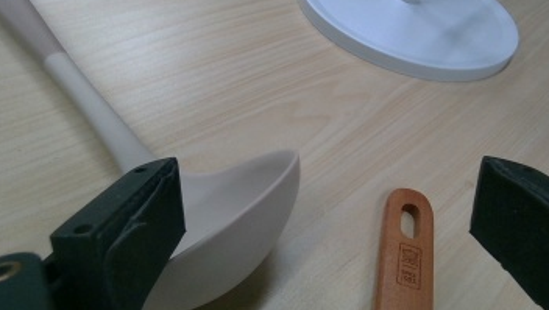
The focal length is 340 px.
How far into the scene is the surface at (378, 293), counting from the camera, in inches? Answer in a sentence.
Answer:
Its depth is about 5.7 in.
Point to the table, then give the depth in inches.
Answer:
(276, 97), 8.7 in
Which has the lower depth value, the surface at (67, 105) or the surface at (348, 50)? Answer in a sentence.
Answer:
The surface at (67, 105) is nearer.
